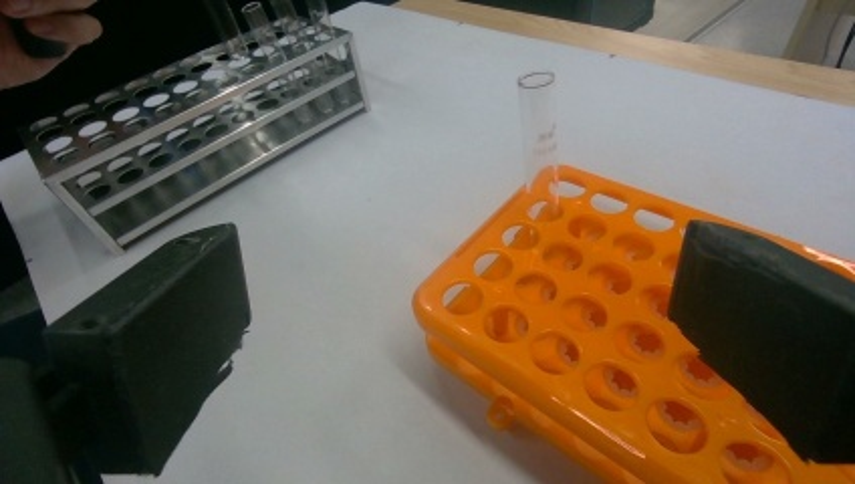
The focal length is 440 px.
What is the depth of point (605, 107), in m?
0.364
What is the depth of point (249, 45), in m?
0.378
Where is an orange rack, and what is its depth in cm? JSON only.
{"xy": [541, 303], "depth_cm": 18.6}
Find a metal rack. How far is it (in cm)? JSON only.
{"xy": [245, 115], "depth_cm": 34.7}
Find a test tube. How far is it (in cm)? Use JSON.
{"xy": [535, 85], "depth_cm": 17.7}
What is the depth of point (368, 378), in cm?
22.5
